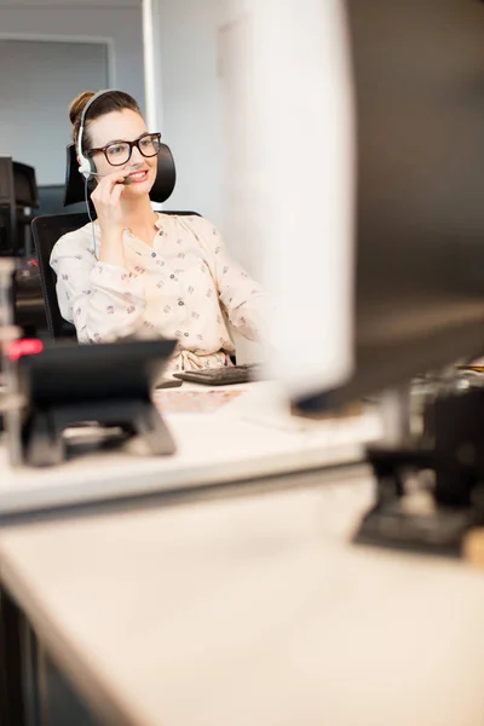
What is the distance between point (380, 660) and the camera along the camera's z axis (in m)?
0.51

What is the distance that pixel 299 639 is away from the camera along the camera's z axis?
1.74ft

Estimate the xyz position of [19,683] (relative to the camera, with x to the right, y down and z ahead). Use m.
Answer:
(-0.23, 0.33, 0.90)

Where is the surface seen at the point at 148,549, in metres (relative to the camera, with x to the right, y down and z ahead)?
(-0.07, 0.15, 0.69)

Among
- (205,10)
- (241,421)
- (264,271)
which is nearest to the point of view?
(264,271)

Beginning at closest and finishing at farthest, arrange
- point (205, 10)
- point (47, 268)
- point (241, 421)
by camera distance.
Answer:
point (241, 421) → point (47, 268) → point (205, 10)

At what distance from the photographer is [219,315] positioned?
6.96 feet

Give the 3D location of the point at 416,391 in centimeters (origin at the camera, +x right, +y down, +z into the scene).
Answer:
(21, 3, 105)

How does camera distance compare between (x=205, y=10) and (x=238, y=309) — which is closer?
(x=238, y=309)

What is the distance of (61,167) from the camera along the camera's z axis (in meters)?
6.41

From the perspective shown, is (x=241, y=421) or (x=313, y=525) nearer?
(x=313, y=525)

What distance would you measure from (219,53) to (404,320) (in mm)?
221

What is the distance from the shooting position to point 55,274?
2.02m

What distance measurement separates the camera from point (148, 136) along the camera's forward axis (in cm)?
200

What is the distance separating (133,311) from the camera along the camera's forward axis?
180 cm

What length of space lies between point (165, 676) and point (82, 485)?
38 centimetres

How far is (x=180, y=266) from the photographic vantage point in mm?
2105

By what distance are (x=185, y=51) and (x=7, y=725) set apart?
375 centimetres

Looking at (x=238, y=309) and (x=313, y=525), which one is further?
(x=238, y=309)

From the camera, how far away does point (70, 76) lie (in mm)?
6336

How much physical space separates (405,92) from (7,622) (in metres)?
0.63

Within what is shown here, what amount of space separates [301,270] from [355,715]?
0.24 meters

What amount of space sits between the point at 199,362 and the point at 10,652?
1.16 m
